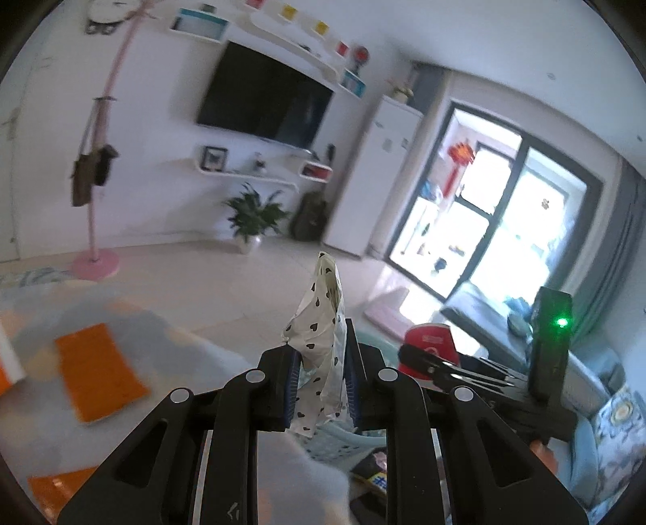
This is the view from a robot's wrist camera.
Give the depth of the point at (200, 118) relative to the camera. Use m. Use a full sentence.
The depth of the point at (200, 118) is 1.21 metres.
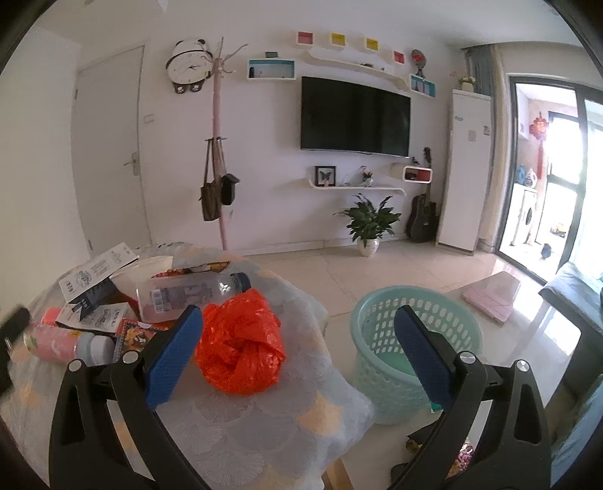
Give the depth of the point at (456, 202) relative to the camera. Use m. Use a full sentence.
The depth of the point at (456, 202) is 1.90 metres.
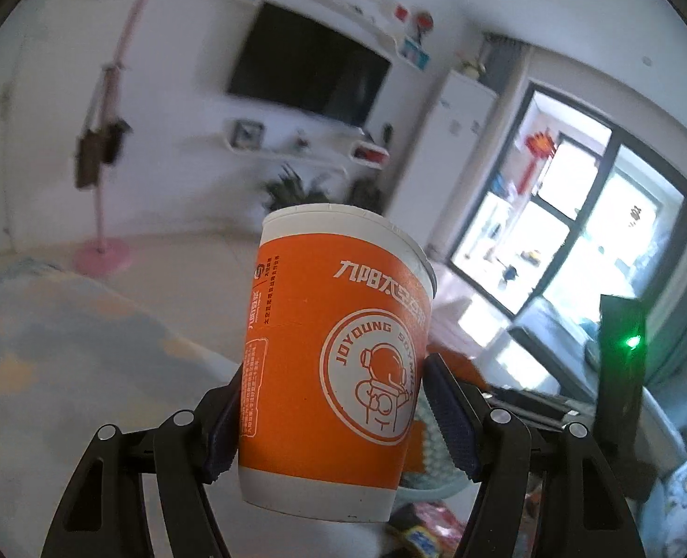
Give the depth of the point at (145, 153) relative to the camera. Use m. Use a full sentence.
The depth of the point at (145, 153) is 1.15 metres.
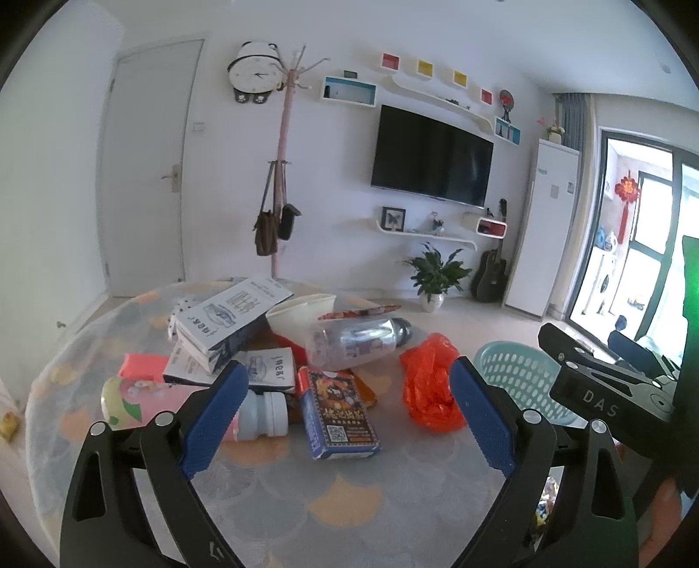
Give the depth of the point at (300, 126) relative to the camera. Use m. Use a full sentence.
The depth of the point at (300, 126) is 1.49 metres.
